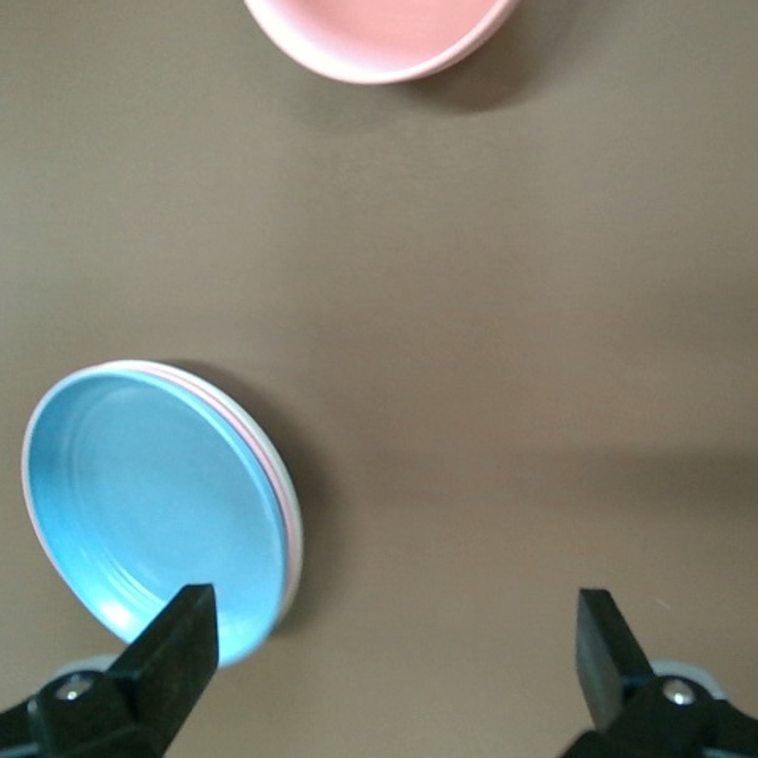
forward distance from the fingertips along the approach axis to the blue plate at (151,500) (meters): 0.216
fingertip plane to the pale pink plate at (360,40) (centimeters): 14.3
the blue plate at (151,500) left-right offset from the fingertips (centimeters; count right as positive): -17.0
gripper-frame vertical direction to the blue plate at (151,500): down
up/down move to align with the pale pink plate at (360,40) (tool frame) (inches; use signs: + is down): -8.0
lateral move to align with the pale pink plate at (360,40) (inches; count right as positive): -1.0
